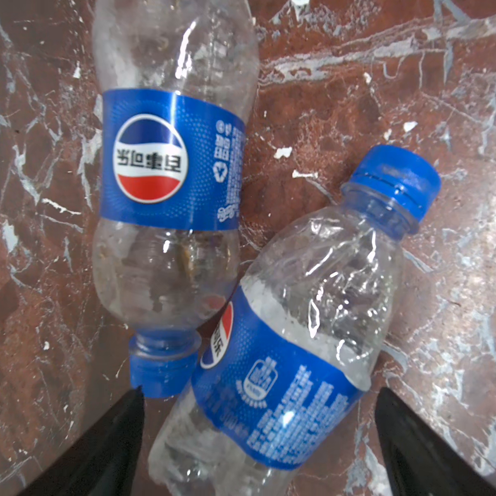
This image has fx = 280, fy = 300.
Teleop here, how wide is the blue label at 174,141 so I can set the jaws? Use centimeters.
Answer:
5.0 cm.
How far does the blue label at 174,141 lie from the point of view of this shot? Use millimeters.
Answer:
92 mm.
